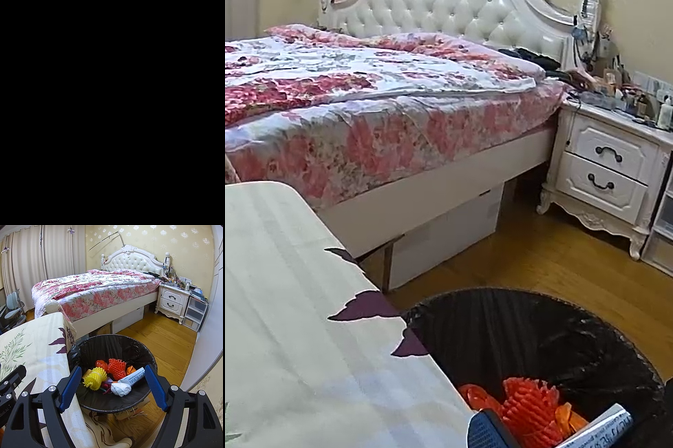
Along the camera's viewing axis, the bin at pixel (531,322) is 419 mm out.
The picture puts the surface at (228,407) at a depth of 166 mm.
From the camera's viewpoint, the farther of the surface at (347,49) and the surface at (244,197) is the surface at (347,49).
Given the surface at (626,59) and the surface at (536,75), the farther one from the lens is the surface at (626,59).
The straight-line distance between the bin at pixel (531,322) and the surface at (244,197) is 305 mm.
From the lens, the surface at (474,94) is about 1237 mm away.
